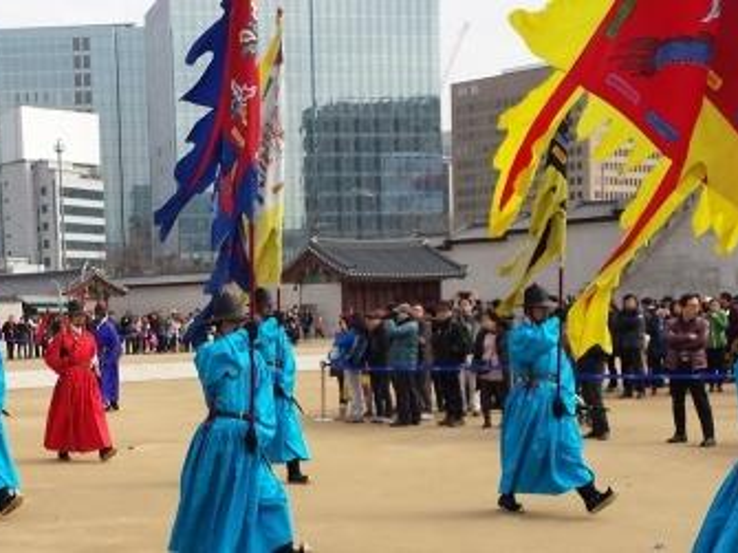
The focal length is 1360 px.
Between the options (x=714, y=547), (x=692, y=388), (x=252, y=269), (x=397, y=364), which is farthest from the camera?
(x=397, y=364)

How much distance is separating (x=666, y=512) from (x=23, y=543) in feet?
15.2

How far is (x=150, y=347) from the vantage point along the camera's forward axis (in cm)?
4502

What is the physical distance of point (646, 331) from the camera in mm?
22144

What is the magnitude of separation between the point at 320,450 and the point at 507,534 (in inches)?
223

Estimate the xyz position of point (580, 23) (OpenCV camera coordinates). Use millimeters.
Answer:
(1109, -1333, 7259)

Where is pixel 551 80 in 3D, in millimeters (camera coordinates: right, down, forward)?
(979, -1054, 7403)

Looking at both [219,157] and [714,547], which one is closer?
[714,547]

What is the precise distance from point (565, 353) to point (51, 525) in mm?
4063

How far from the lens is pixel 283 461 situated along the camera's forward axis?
11937mm

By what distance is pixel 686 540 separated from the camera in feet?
29.6

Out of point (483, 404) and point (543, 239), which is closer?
point (543, 239)

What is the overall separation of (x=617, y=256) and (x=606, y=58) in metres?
1.15

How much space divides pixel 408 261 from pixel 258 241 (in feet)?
117

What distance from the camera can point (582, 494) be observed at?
10009mm

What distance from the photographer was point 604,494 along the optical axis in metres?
10.0

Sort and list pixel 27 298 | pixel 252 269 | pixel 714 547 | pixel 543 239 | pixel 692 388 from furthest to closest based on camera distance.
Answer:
pixel 27 298 → pixel 692 388 → pixel 543 239 → pixel 252 269 → pixel 714 547

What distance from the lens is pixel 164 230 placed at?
29.3ft

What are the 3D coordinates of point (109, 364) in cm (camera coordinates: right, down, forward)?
(-395, 134, 2048)

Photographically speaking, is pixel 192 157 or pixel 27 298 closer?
pixel 192 157

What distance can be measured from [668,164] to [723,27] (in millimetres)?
821

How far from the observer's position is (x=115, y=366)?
20.6 m

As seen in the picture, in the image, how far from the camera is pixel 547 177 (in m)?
9.79
